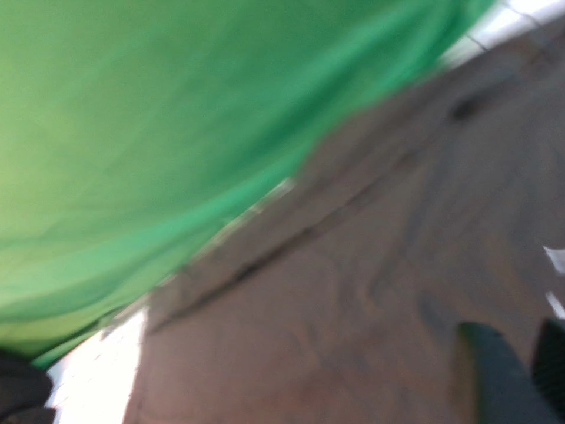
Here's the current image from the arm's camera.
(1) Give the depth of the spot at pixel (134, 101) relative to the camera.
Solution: 444 mm
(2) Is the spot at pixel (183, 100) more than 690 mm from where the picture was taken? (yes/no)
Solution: no
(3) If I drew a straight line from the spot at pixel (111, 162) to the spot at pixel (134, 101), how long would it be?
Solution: 69 mm
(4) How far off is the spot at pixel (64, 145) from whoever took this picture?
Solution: 465 mm
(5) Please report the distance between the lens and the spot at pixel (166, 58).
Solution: 422 mm
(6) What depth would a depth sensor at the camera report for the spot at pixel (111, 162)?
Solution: 485 mm
